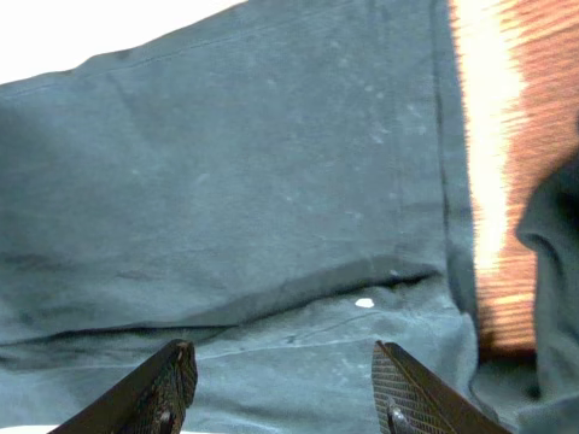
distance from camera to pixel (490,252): 20 centimetres
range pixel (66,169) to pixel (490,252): 26 centimetres
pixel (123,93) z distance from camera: 23 centimetres
